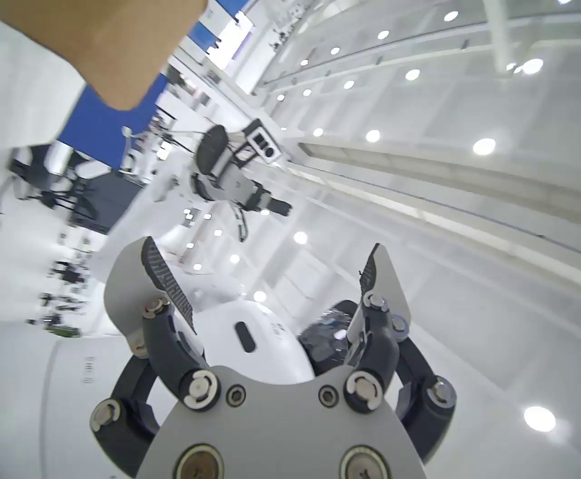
[request] Depth estimate for the spot at pixel (x=408, y=75), please.
[reply] About 456 cm
[request] Work out how far the spot at pixel (x=72, y=205) is from the spot at pixel (x=232, y=98).
[reply] About 511 cm
[request] Estimate the camera's range to the spot at pixel (x=72, y=205).
[reply] About 284 cm
[request] From the camera's point of view, how much farther is the spot at pixel (x=342, y=46) than the spot at pixel (x=456, y=184)?
[reply] About 145 cm
[request] Depth to the spot at pixel (x=114, y=132), please.
[reply] About 117 cm
[request] which is deeper the spot at pixel (x=232, y=98) or the spot at pixel (x=388, y=137)
[reply] The spot at pixel (x=232, y=98)
